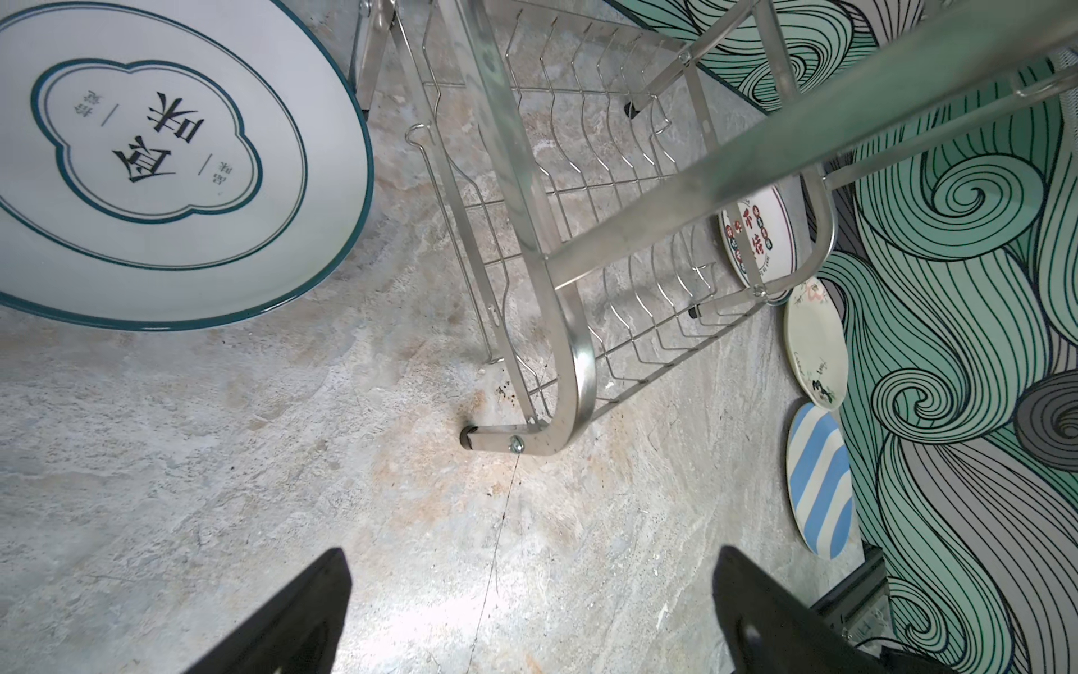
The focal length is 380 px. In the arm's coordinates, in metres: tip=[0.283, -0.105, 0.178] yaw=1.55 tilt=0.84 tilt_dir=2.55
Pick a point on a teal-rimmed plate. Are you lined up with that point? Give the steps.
Teal-rimmed plate: at (158, 158)
Spot straight below the gripper: (383, 487)
Gap right in the picture ≈ -0.127 m
Gap up in the picture ≈ 0.163 m
Picture right, in the arm's axes = (cos(yaw), sin(yaw)) = (cos(1.55), sin(1.55)) = (0.021, 1.000)
Picture up, in the arm's axes = (-sin(yaw), cos(yaw)) = (-1.000, 0.021)
Move = gap right × picture right + gap up × picture up = -0.127 × (0.021, 1.000) + 0.163 × (-1.000, 0.021) = (-0.166, -0.124) m
Goal = tip + move = (0.283, -0.105) + (-0.166, -0.124) = (0.117, -0.229) m
Length of the move = √((-0.166)² + (-0.124)²) = 0.207 m
Lined up (within 0.02 m)? 0.207 ≥ 0.02, so no
